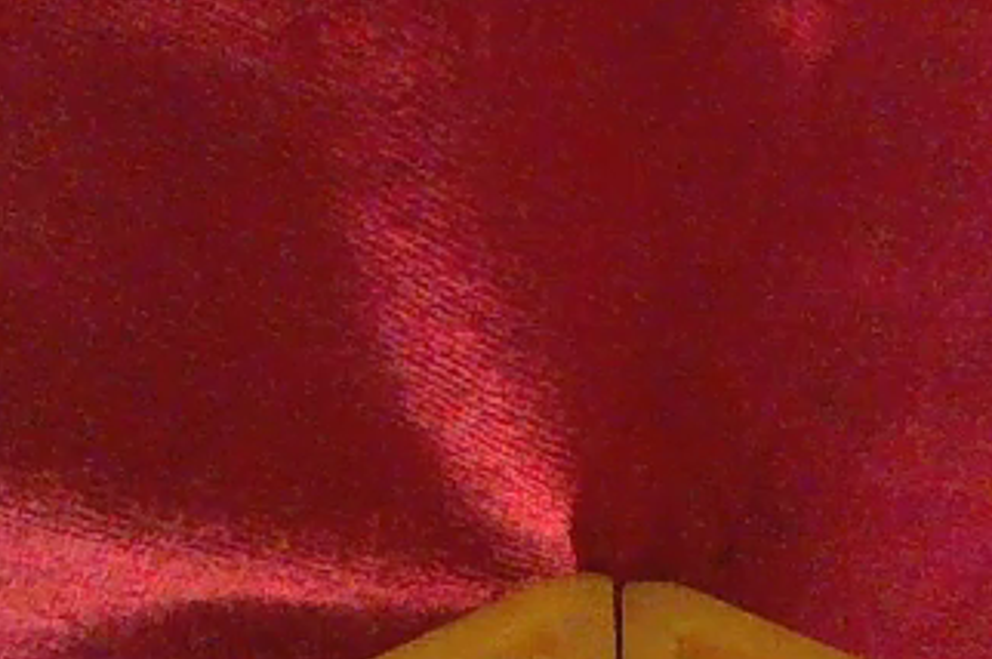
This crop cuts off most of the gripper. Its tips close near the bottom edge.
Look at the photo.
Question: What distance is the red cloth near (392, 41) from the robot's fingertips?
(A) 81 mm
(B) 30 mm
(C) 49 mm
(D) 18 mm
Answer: (C)

